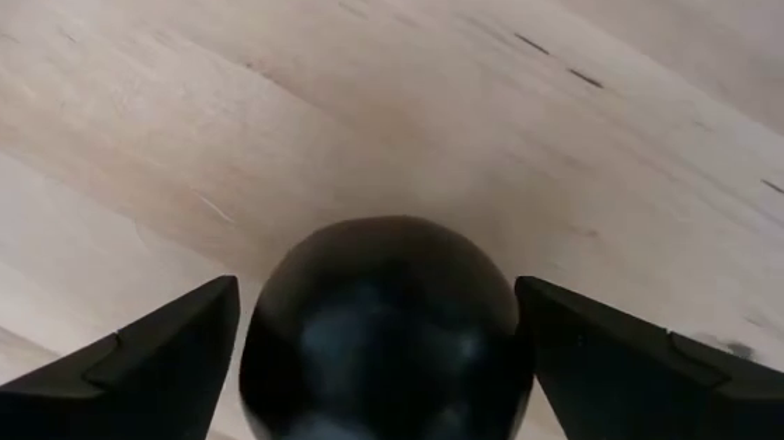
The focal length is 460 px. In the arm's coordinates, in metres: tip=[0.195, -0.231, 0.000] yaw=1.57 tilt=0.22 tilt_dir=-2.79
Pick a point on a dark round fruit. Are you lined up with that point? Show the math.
Dark round fruit: pixel (380, 342)
Going straight down, the gripper lands at: (380, 300)
Offset right in the image ~ -0.001 m
Offset up in the image ~ 0.002 m
Image right, in the arm's axes = (cos(yaw), sin(yaw)) = (cos(1.57), sin(1.57)) = (0.001, 1.000)
Image up, in the arm's axes = (-sin(yaw), cos(yaw)) = (-1.000, 0.001)
Move = offset right * image right + offset up * image up = -0.001 * (0.001, 1.000) + 0.002 * (-1.000, 0.001) = (-0.002, -0.001) m
Goal = tip + move = (0.195, -0.231) + (-0.002, -0.001) = (0.193, -0.232) m
Distance to move = sqrt((-0.002)**2 + (-0.001)**2) = 0.002 m
Lined up (within 0.02 m)? 0.002 < 0.02, so yes
